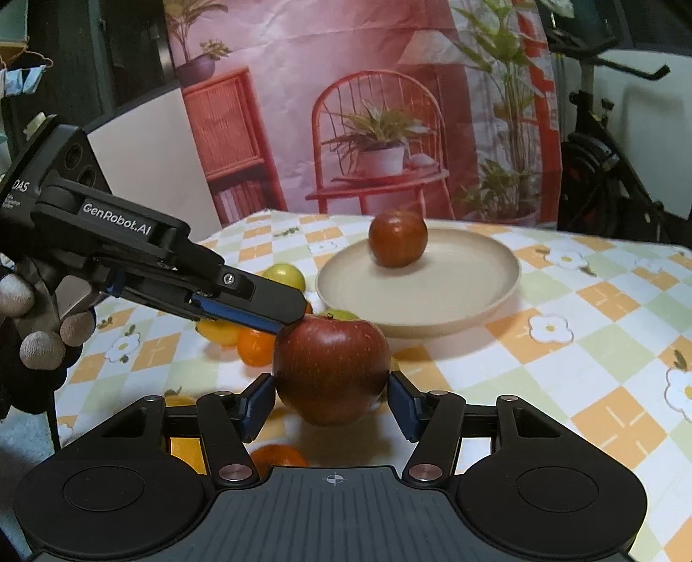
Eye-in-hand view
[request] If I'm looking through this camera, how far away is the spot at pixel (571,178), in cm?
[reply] approximately 92.6cm
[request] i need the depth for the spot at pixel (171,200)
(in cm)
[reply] approximately 114.1cm
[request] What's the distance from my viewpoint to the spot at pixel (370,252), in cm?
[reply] approximately 36.3cm
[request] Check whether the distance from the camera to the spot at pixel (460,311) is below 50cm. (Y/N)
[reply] Y
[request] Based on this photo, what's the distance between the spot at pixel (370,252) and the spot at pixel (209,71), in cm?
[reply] approximately 77.9cm
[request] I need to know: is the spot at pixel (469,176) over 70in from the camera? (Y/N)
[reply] N
